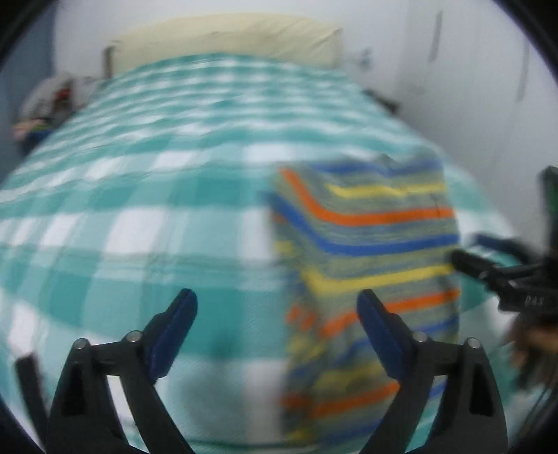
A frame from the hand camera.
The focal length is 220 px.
[request] Compute the depth of the teal-and-white checked bedspread seen at <140, 196> in camera coordinates. Measure in inches. Answer in JSON.
[reply] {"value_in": 10.8}
[request] If I'm looking through this camera, how far away is pixel <256, 116> in inches? Answer in JSON.
[reply] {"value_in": 21.5}
[request] how far apart pixel <256, 116> and the teal-and-white checked bedspread seen at <140, 196>
Measure in inches. Answer in JSON.
[reply] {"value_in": 16.3}
[request] Give me the depth of pixel <158, 257>. Measure in inches. Answer in JSON.
[reply] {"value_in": 8.3}
[request] How far from the camera would you say pixel <238, 319> is in inches? Answer in JSON.
[reply] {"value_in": 7.0}
[request] whats closer to the camera pixel <275, 256> or pixel <314, 94>
Answer in JSON.
[reply] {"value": "pixel <275, 256>"}
[request] Need depth of pixel <275, 81> from the camera. Measure in inches. Answer in JSON.
[reply] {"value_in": 36.0}
